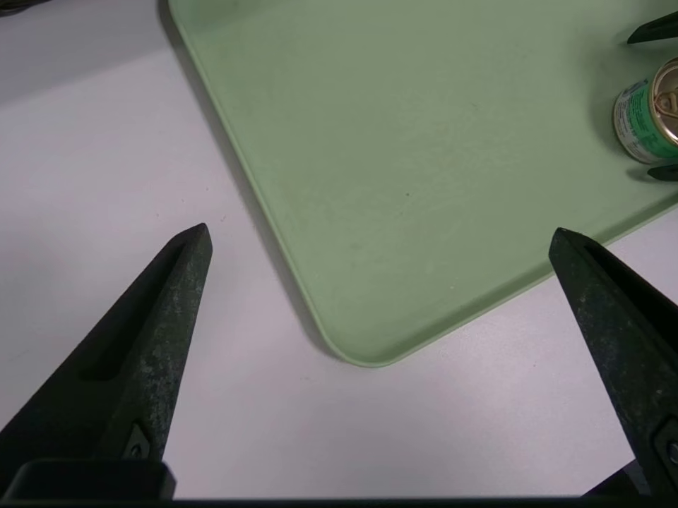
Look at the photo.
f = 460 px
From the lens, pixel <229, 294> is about 26.4 cm away.
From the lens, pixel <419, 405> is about 27.9 cm away.
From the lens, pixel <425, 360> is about 28.3 cm away.
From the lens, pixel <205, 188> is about 26.8 cm away.
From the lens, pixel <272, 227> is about 26.6 cm away.
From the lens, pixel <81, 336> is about 24.6 cm away.
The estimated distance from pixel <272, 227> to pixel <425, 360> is 12.4 cm.
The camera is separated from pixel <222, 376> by 25.8 cm.
